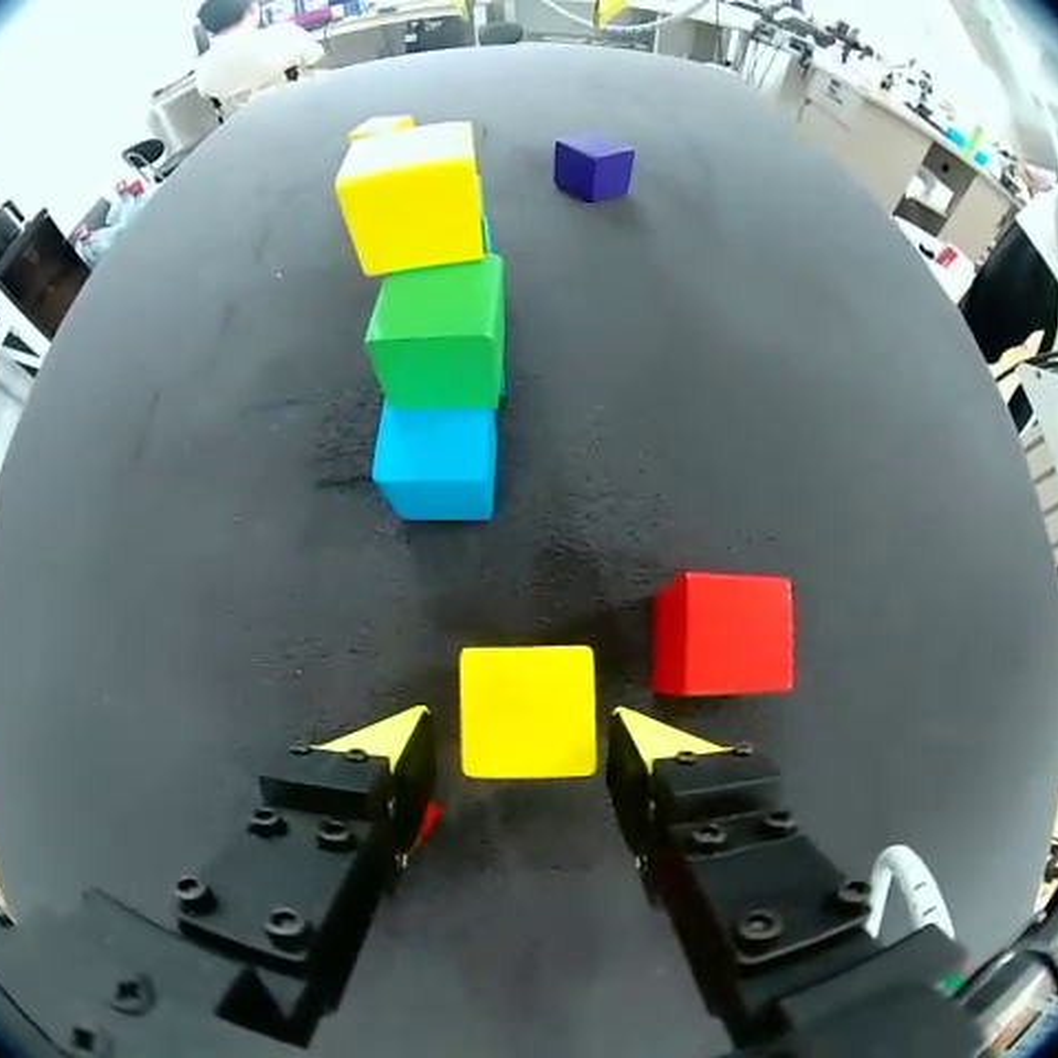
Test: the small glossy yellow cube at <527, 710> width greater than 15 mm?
yes
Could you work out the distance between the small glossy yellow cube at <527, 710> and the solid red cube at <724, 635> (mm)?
52 mm
